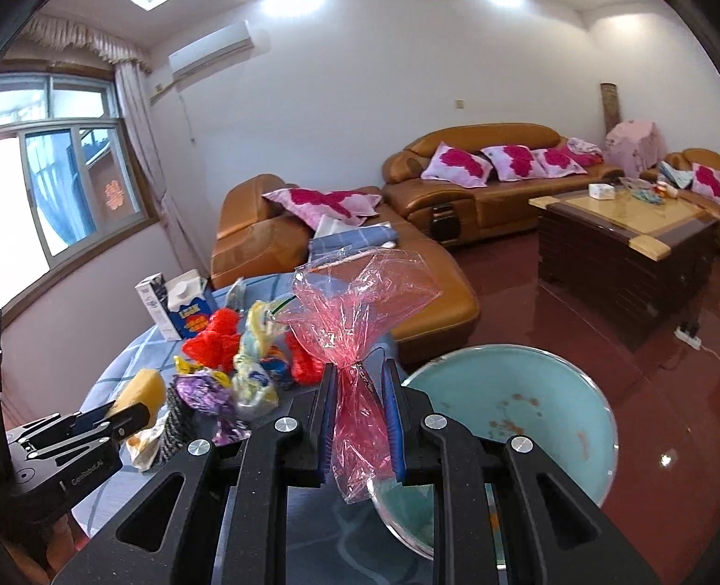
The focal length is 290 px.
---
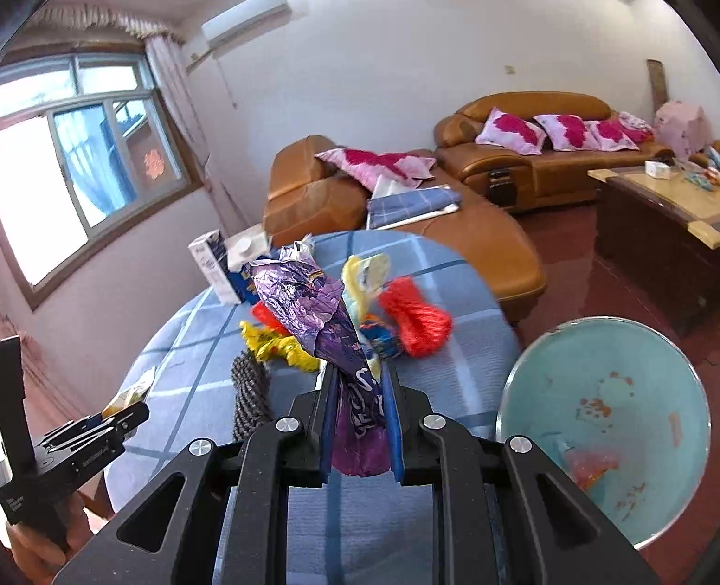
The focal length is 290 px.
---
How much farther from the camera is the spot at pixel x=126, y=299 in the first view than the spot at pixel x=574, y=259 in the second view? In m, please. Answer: 0.319
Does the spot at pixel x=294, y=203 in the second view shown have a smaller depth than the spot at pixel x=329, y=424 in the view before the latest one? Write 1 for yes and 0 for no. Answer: 0
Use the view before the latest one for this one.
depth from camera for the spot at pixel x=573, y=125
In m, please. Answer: 2.341
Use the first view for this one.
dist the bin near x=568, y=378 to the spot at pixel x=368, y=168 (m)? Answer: 2.545
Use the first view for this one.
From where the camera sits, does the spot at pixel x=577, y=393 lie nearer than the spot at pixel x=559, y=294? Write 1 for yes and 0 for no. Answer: 1
